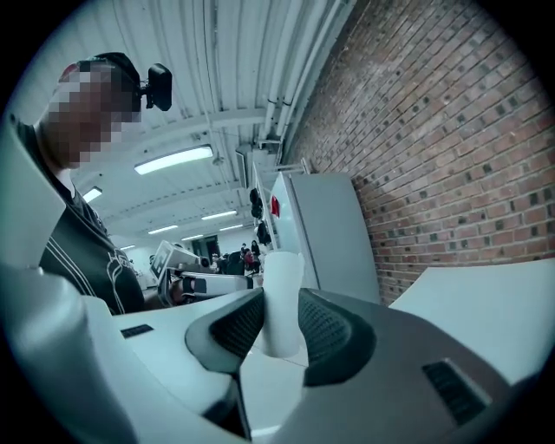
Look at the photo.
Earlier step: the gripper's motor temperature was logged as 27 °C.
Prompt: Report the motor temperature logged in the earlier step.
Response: 27 °C

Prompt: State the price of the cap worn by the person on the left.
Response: Can't tell from the photo

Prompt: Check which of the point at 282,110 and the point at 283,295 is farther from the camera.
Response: The point at 282,110

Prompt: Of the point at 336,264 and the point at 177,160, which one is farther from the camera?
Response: The point at 177,160

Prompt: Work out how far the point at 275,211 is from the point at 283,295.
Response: 95.1 centimeters

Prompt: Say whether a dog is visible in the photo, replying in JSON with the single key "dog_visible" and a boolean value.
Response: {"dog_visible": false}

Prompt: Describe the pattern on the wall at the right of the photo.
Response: Rows of bricks

